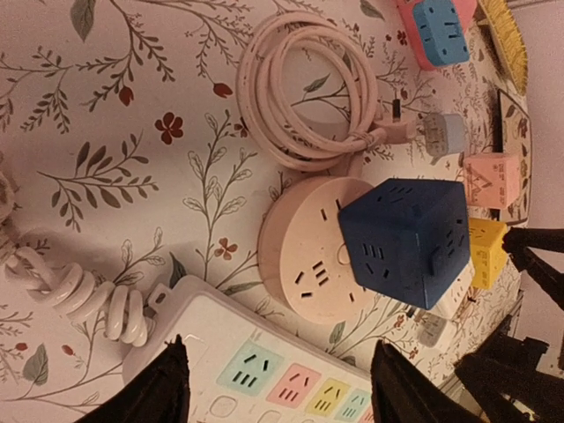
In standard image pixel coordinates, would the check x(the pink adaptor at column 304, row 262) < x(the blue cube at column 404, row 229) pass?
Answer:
Yes.
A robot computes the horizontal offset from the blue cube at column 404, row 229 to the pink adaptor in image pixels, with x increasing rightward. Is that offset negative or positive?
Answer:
Negative.
